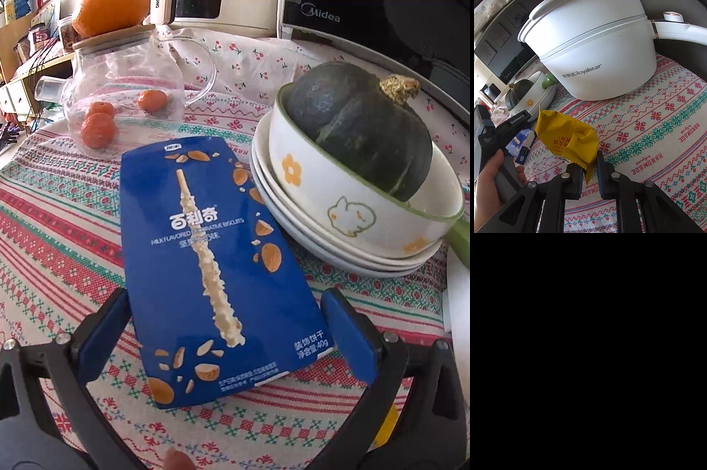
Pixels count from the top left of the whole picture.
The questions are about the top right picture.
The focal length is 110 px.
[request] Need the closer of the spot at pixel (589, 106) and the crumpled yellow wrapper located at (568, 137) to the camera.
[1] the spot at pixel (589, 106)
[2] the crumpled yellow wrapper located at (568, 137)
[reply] [2] the crumpled yellow wrapper located at (568, 137)
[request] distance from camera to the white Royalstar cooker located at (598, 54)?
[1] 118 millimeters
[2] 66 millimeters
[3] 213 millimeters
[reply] [1] 118 millimeters
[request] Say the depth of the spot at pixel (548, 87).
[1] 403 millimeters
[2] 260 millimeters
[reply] [2] 260 millimeters
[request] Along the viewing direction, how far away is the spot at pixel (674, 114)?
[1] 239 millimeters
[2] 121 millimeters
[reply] [2] 121 millimeters
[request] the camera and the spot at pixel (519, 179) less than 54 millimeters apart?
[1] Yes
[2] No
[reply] [2] No
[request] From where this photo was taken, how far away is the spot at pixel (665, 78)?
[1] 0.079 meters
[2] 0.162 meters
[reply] [2] 0.162 meters
